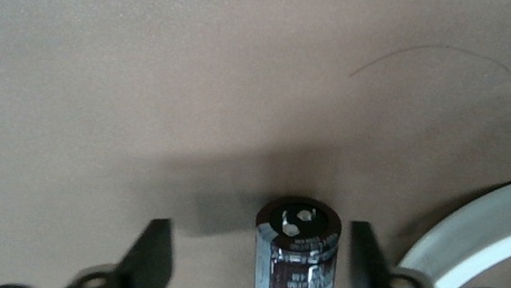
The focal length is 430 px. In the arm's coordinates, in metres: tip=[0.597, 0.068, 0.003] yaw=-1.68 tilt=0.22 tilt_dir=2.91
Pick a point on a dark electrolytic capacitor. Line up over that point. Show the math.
Dark electrolytic capacitor: at (297, 285)
Spot straight below the gripper: (259, 254)
Offset right in the picture: about 0.015 m
Offset up in the picture: about 0.003 m
Picture right, in the arm's axes = (cos(yaw), sin(yaw)) = (cos(-1.68), sin(-1.68)) = (-0.109, -0.994)
Picture up, in the arm's axes = (-sin(yaw), cos(yaw)) = (0.994, -0.109)
Move = offset right * picture right + offset up * picture up = 0.015 * (-0.109, -0.994) + 0.003 * (0.994, -0.109) = (0.001, -0.015) m
New position = tip + move = (0.597, 0.068) + (0.001, -0.015) = (0.598, 0.053) m
Distance to move = sqrt(0.001^2 + (-0.015)^2) = 0.015 m
Lined up before moving (within 0.02 m)? 0.015 < 0.02, so yes
